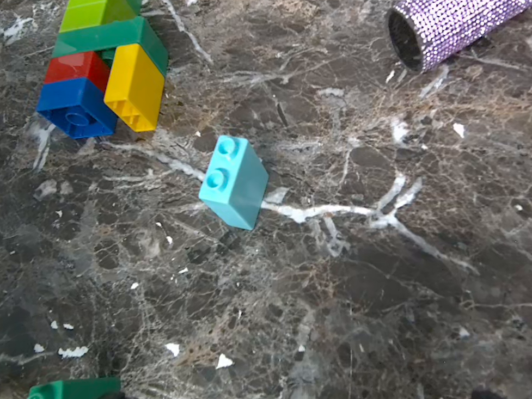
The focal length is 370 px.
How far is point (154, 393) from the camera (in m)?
0.181
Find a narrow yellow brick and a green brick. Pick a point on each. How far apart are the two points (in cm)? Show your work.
Narrow yellow brick: at (136, 78), depth ≈ 22.1 cm
Green brick: at (125, 32), depth ≈ 23.0 cm
Offset across the image ≈ 3.1 cm
Depth offset = 23.0 - 22.1 = 0.9 cm
Total distance = sqrt(offset across the image^2 + depth offset^2) = sqrt(3.1^2 + 0.9^2) = 3.2 cm
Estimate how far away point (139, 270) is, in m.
0.206
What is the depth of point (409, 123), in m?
0.204
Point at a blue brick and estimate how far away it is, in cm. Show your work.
Pixel: (71, 105)
Opposite edges: (38, 113), (106, 105)
Apparent size = sqrt((106 - 38)^2 + (113 - 105)^2) = 68 px
True size ≈ 4.0 cm
Distance from the camera = focal length * true size / apparent size = 370 * 4.0 / 68 = 21.8 cm
